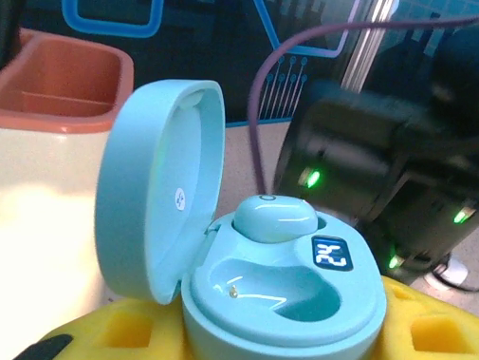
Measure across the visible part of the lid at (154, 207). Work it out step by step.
Physical size ≈ 3.7 cm
Edges: (138, 297), (177, 80)
Size in pixels = √((177 - 138)² + (297 - 80)²) = 220 px
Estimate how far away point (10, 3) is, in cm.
18.4
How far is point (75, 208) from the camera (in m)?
0.180
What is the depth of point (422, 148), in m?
0.184
